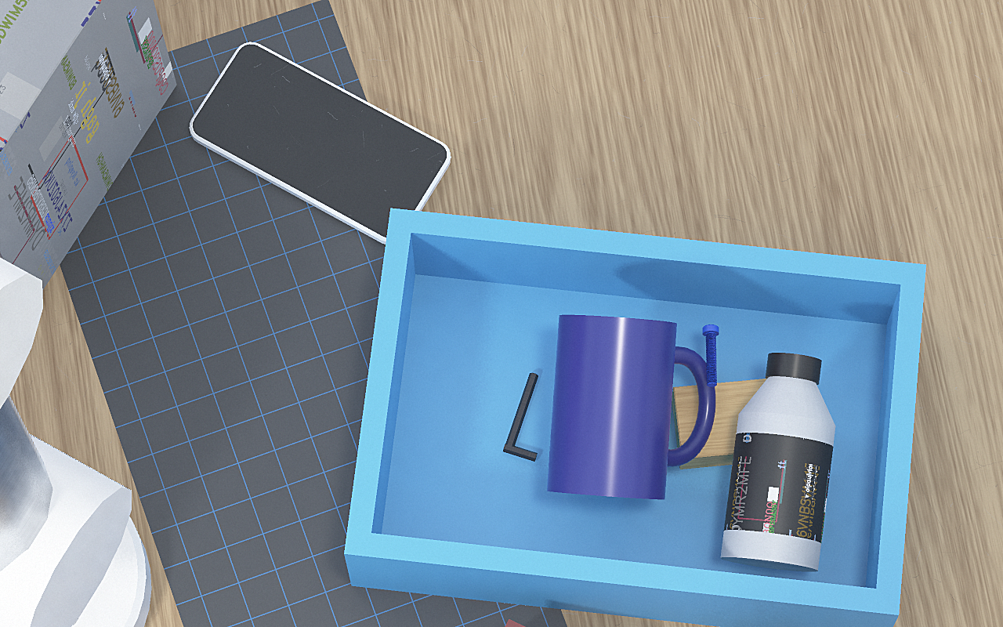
Work out how far the bottle near (780, 470) is from the camera's viewpoint.
Answer: 1.73 m
What's the camera depth reading for the phone near (318, 140)?
Answer: 1.86 m
Depth of the surface at (522, 88) from the viewer?
Answer: 1.88 m
I need to know if the mug near (620, 407) is closer than 4 m to the camera.
Answer: yep
From this vantage point, how far off is the hex key near (519, 422)?
Answer: 1.81 m
What is the depth value of the surface at (647, 349)?
Answer: 1.72 m
